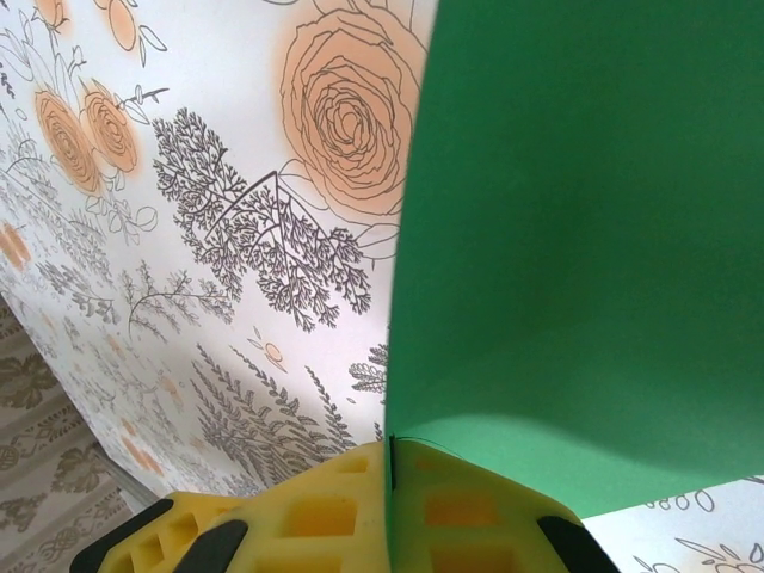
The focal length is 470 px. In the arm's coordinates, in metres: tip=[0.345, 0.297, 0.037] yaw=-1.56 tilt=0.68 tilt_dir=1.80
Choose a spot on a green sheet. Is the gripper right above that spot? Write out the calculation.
Green sheet: pixel (577, 334)
Where the gripper would land: (427, 422)
Error right in the picture ≈ 0.023 m
Error up in the picture ≈ 0.029 m
Picture right, in the arm's axes = (cos(yaw), sin(yaw)) = (cos(-1.56), sin(-1.56)) = (0.011, -1.000)
Picture up, in the arm's axes = (-sin(yaw), cos(yaw)) = (1.000, 0.011)
Move = error right × picture right + error up × picture up = 0.023 × (0.011, -1.000) + 0.029 × (1.000, 0.011) = (0.029, -0.023) m
Goal = tip + move = (0.345, 0.297) + (0.029, -0.023) = (0.374, 0.274) m
Length of the move = √(0.029² + (-0.023)²) = 0.037 m
Lined up (within 0.02 m)? 0.037 ≥ 0.02, so no
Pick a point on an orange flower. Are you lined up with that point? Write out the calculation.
Orange flower: pixel (353, 65)
Where the gripper would land: (427, 422)
Error right in the picture ≈ -0.024 m
Error up in the picture ≈ 0.068 m
Picture right, in the arm's axes = (cos(yaw), sin(yaw)) = (cos(-1.56), sin(-1.56)) = (0.011, -1.000)
Picture up, in the arm's axes = (-sin(yaw), cos(yaw)) = (1.000, 0.011)
Move = error right × picture right + error up × picture up = -0.024 × (0.011, -1.000) + 0.068 × (1.000, 0.011) = (0.068, 0.025) m
Goal = tip + move = (0.345, 0.297) + (0.068, 0.025) = (0.413, 0.322) m
Length of the move = √(0.068² + 0.025²) = 0.072 m
Lined up (within 0.02 m)? 0.072 ≥ 0.02, so no
